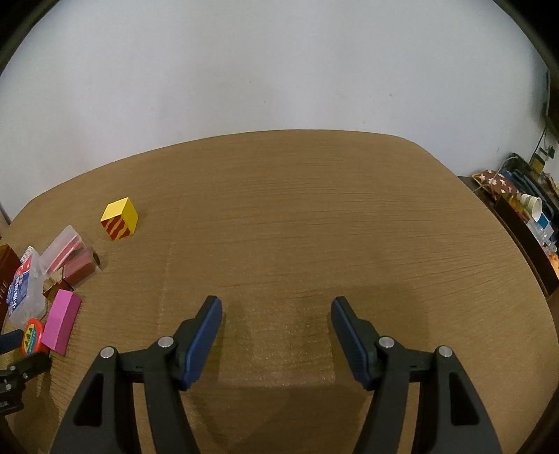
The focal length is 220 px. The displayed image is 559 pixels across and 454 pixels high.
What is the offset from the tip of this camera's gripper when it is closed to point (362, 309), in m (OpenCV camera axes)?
(0.059, 0.015, 0.002)

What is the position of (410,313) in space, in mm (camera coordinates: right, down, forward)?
(98, 57, 123)

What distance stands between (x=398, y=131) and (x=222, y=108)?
1.354 ft

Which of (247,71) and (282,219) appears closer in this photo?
(282,219)

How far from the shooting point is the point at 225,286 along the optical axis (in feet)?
0.497

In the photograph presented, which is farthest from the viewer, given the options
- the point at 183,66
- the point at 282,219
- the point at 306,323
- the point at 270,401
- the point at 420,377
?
the point at 183,66

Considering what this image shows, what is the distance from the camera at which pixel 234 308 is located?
0.138 meters

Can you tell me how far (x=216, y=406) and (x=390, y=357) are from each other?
3.83 inches

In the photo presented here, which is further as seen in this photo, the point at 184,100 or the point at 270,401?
the point at 184,100

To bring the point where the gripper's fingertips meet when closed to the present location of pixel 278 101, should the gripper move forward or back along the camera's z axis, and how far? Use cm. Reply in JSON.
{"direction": "forward", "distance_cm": 24.5}

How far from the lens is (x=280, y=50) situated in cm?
29.7

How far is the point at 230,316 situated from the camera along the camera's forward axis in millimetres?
134

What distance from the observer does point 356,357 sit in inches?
2.86

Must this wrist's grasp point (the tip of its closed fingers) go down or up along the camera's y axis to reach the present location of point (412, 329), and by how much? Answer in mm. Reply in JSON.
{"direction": "down", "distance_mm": 29}

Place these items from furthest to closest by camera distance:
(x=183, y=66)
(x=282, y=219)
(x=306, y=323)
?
1. (x=183, y=66)
2. (x=282, y=219)
3. (x=306, y=323)

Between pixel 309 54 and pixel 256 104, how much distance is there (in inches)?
6.15

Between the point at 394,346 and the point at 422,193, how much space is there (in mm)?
237

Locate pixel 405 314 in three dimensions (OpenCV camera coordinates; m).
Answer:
(0.093, 0.057, 0.124)

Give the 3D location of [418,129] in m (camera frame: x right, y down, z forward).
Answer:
(0.375, -0.272, 0.413)

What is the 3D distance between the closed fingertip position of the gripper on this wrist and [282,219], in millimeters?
87

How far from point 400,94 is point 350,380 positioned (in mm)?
559

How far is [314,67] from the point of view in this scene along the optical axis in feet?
1.074

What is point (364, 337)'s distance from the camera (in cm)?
7.8

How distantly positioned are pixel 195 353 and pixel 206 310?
31 mm

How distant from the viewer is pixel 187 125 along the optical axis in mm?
386

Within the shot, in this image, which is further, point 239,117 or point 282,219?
point 239,117

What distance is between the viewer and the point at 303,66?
32.4 centimetres
